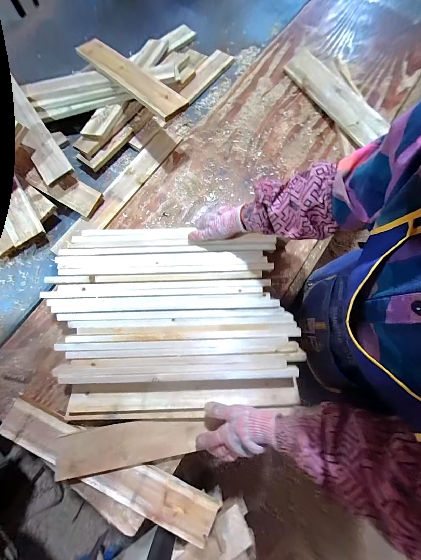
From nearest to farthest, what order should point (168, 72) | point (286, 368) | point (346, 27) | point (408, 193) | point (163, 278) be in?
point (408, 193)
point (286, 368)
point (163, 278)
point (168, 72)
point (346, 27)

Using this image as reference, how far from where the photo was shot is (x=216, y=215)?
502 millimetres

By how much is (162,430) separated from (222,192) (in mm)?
624

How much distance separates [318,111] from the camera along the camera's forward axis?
74.5 cm

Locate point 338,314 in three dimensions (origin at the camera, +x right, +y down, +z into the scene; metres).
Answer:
(0.242, 0.066, 0.432)

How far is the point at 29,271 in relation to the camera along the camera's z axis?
63.0 centimetres

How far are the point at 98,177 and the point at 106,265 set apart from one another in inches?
14.16

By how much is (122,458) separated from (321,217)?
0.610m

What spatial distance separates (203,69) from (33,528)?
206.5cm

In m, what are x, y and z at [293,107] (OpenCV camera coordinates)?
(0.273, -0.569, 0.751)

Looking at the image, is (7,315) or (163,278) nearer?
(163,278)

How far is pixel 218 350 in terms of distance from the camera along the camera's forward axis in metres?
0.488

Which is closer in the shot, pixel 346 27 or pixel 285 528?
pixel 346 27

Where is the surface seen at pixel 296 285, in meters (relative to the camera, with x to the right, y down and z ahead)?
(0.227, 0.014, 0.603)

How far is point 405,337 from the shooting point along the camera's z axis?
21.0cm

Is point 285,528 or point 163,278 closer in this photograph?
point 163,278

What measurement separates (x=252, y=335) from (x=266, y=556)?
1055 mm

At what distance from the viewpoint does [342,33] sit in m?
0.842

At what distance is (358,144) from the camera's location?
2.313 ft

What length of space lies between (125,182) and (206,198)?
9.70 inches

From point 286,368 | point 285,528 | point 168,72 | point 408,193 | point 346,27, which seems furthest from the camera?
point 285,528

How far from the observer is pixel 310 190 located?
362mm

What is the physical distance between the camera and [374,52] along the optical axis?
84.7 centimetres
